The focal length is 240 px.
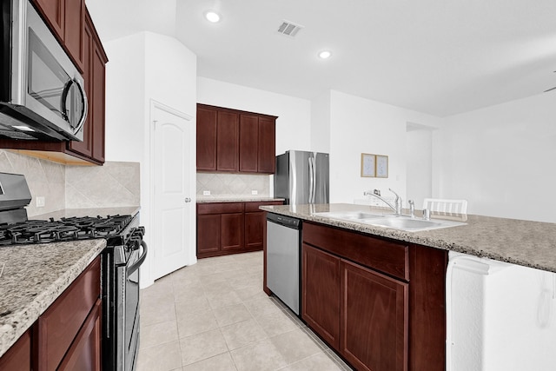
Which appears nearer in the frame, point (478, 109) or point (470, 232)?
point (470, 232)

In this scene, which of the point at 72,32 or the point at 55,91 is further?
the point at 72,32

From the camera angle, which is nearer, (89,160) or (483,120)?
(89,160)

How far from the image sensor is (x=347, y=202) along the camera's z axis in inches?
200

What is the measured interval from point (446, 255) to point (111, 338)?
1380 mm

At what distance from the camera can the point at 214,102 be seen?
431 cm

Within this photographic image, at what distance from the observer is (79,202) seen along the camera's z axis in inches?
99.0

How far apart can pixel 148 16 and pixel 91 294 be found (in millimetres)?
2898

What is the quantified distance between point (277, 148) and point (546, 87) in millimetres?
5130

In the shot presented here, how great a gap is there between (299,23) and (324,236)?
2.55 meters

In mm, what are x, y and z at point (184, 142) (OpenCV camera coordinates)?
(-1256, -573, 3248)

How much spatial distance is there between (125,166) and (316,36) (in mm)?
2796

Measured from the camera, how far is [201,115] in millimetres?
3807

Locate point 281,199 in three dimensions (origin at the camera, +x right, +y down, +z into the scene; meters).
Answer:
(0.06, 0.25, 4.39)

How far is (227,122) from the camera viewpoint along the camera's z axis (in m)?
4.03

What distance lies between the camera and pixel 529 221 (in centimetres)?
142

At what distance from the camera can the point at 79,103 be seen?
1.42 m

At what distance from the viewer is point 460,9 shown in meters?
2.60

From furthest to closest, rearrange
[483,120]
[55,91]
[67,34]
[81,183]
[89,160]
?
1. [483,120]
2. [81,183]
3. [89,160]
4. [67,34]
5. [55,91]

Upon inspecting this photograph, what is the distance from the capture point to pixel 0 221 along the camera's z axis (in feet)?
4.25

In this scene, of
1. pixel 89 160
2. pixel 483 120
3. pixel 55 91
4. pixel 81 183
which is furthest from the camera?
pixel 483 120

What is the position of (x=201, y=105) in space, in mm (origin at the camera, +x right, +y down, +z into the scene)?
(-1190, -1251, 3779)

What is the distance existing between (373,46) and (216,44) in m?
2.12
